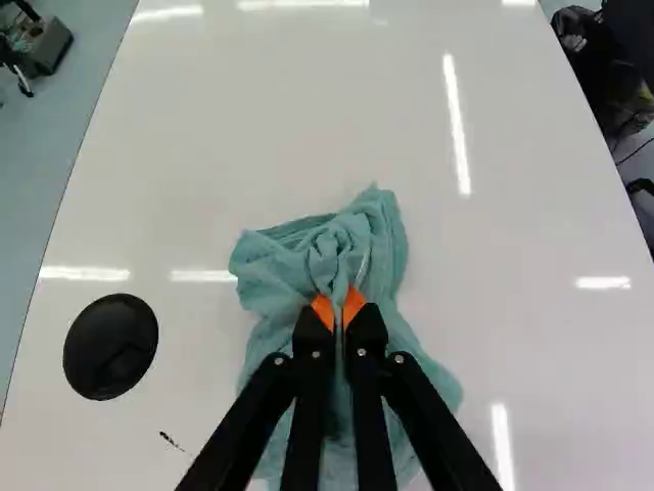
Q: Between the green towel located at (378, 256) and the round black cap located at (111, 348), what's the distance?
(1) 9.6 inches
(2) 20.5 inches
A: 1
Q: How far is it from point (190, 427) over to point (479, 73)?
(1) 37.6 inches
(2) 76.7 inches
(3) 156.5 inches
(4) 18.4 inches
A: 4
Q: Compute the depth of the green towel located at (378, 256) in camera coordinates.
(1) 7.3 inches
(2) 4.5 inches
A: 1
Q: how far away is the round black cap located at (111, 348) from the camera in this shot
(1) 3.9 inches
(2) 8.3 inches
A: 2
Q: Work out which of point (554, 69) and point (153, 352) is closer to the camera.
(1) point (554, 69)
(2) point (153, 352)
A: 2
